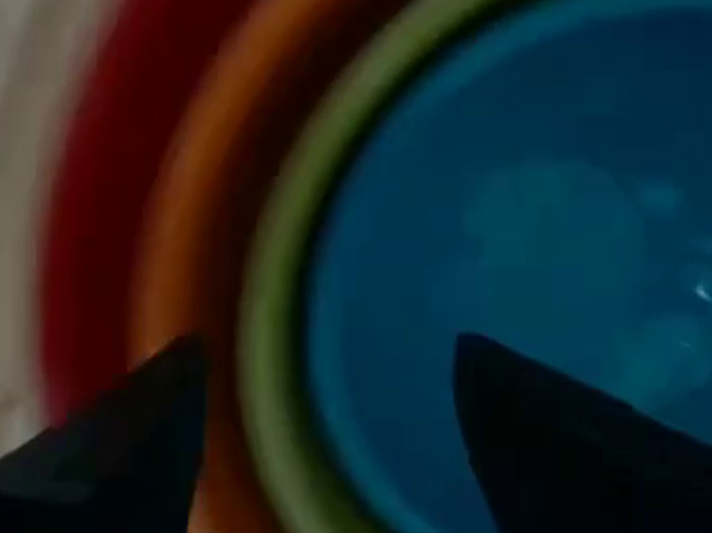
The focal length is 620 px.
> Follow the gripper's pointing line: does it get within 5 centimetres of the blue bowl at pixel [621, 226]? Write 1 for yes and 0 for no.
0
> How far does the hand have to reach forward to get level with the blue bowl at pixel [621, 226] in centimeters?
~6.1 centimetres
